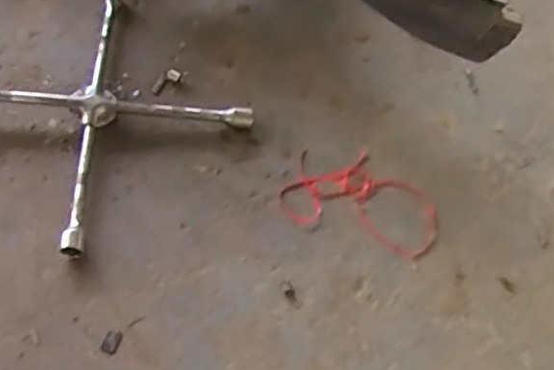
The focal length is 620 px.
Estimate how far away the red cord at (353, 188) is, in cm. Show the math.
Edges: (281, 189), (437, 236)
Actual size ≈ 22.0 cm
Size in the image = sqrt((437 - 281)^2 + (236 - 189)^2) = 163 px
Distance = focal length * actual size / size in the image = 620 * 22.0 / 163 = 83.7 cm
